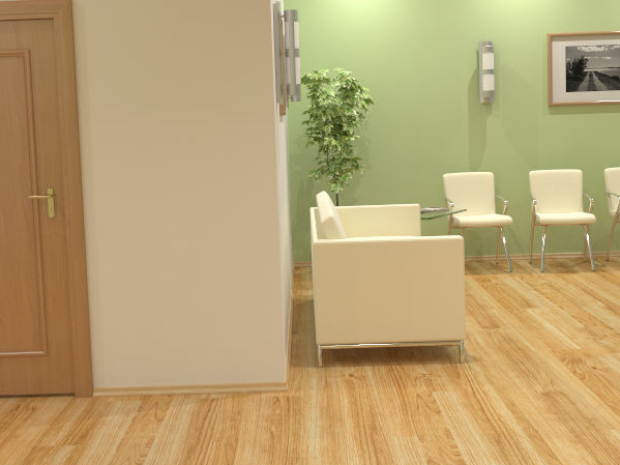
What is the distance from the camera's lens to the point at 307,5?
873 cm

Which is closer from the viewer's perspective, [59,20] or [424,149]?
[59,20]

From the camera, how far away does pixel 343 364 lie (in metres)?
5.48

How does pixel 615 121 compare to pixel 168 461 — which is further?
pixel 615 121

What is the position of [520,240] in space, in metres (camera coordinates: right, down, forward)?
(2.05, 0.08, 9.04)

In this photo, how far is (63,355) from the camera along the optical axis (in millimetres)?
4957

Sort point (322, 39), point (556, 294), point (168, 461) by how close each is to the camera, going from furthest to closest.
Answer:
point (322, 39) → point (556, 294) → point (168, 461)

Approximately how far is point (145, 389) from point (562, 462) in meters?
2.23

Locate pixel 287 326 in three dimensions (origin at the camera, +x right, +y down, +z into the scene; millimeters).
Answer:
(-149, 612, 5998)

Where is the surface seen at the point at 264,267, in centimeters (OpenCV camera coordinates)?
(-24, 19, 490)

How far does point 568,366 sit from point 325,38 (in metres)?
4.55

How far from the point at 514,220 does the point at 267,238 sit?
469 centimetres

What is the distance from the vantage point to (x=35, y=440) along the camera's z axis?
14.1ft

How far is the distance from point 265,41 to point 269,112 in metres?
0.37

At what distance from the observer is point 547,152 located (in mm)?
8927

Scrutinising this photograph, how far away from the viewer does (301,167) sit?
8930 millimetres

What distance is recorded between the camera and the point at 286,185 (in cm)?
716

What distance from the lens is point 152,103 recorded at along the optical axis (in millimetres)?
4784

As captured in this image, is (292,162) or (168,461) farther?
(292,162)

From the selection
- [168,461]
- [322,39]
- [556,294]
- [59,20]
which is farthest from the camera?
[322,39]

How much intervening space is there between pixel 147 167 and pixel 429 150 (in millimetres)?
4586

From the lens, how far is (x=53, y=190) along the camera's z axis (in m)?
4.85

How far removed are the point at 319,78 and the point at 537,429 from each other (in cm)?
441
